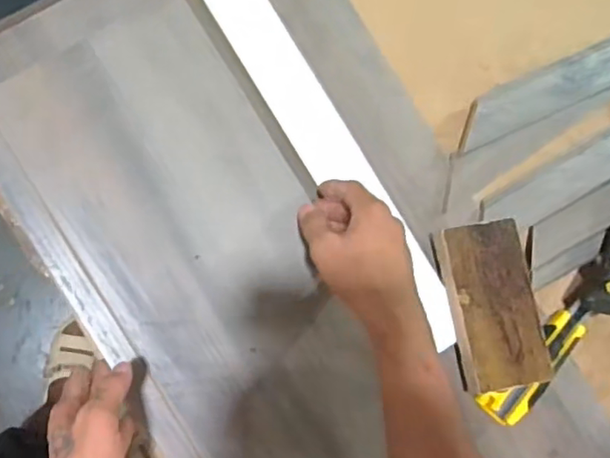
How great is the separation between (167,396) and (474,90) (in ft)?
1.389

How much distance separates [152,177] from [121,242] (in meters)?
0.066

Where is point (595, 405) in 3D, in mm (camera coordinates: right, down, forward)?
(272, 175, 614)

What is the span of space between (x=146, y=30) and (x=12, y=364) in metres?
0.967

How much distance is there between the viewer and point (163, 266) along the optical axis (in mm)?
491

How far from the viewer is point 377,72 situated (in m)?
0.598

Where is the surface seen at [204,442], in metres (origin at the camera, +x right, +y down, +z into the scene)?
(-0.088, 0.186, 0.472)

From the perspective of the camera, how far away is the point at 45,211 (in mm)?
462

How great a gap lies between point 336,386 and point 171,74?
12.53 inches

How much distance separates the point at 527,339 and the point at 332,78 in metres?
0.301

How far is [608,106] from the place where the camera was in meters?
0.678

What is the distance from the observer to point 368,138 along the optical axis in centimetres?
59.1

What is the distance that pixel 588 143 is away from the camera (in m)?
0.658

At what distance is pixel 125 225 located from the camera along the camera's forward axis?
487 millimetres

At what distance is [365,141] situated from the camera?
1.937ft

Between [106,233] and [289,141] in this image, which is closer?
[106,233]

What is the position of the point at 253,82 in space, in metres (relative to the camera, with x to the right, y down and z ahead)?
(-0.053, -0.133, 0.548)

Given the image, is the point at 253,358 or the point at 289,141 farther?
the point at 289,141

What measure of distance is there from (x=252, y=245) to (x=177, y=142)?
11.6 cm

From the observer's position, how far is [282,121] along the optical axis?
54.8 cm
